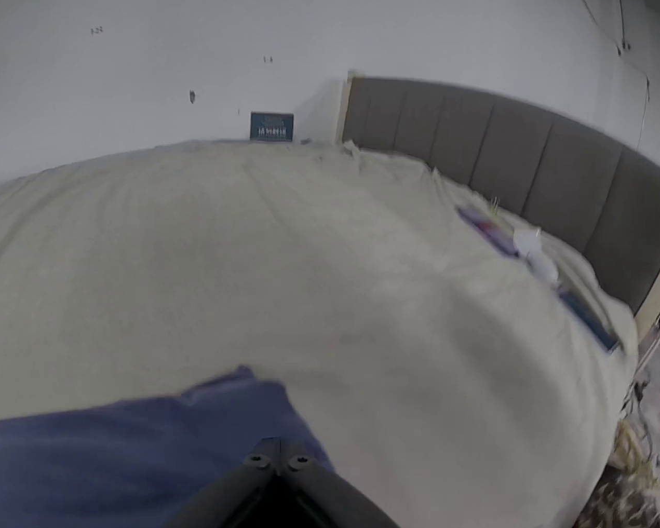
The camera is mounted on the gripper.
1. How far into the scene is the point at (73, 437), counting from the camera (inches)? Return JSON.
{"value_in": 3.7}
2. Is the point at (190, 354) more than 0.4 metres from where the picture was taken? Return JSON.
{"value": false}
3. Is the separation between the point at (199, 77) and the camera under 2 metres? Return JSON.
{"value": true}
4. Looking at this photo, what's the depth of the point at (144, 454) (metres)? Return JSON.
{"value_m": 0.103}
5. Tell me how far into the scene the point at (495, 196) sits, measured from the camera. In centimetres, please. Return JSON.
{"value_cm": 62.7}
